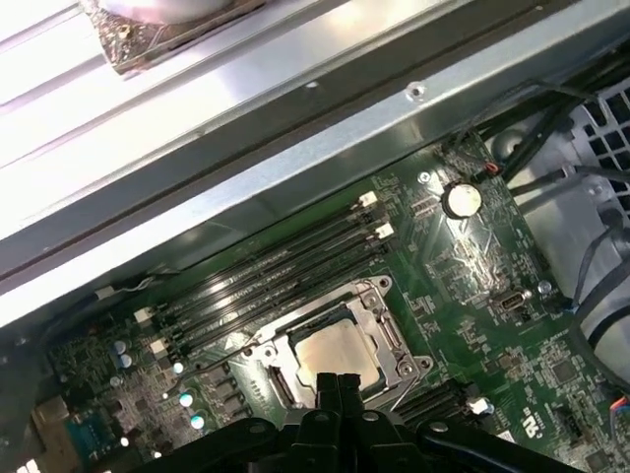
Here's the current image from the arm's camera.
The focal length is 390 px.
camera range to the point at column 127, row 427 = 24.0 cm
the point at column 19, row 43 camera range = 27.2 cm
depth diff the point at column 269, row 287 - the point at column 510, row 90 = 4.2 cm
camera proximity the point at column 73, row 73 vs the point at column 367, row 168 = the point at column 367, row 168
